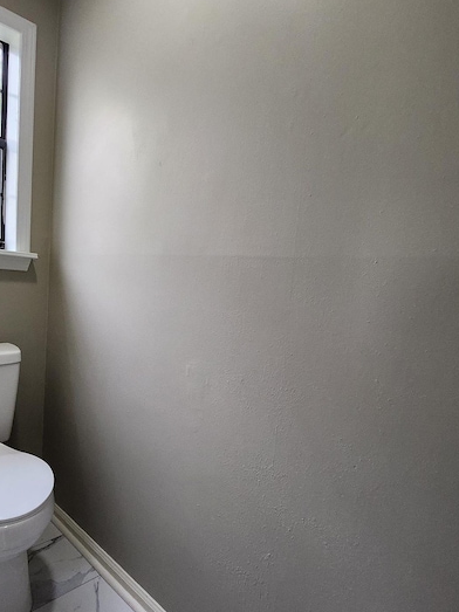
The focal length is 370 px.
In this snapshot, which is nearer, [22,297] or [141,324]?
[141,324]

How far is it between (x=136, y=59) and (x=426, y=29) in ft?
3.05

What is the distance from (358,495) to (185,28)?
52.2 inches

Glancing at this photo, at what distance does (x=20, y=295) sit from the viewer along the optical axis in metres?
1.62

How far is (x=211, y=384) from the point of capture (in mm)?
1048

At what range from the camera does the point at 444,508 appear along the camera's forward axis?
0.69m

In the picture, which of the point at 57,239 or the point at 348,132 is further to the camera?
the point at 57,239

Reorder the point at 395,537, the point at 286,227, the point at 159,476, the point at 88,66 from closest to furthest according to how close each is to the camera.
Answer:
the point at 395,537 → the point at 286,227 → the point at 159,476 → the point at 88,66

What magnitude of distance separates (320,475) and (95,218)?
1185 millimetres

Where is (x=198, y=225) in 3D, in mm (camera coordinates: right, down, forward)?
(-93, -227, 1085)

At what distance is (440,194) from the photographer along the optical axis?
716 millimetres

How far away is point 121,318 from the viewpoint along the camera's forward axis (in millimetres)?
1327

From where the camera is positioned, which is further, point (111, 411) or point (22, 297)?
point (22, 297)

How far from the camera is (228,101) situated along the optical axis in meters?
1.03

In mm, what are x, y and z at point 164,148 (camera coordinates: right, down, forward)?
(-207, -487, 1185)

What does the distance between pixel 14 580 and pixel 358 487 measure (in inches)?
43.2

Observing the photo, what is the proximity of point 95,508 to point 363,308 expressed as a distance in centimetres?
131

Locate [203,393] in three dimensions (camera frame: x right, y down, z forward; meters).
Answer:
(-0.08, 0.26, 1.07)

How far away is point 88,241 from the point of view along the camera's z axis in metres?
1.47

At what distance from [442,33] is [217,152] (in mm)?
535

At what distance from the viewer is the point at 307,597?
85cm

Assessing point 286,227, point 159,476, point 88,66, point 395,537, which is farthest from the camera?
point 88,66

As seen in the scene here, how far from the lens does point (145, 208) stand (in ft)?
4.06
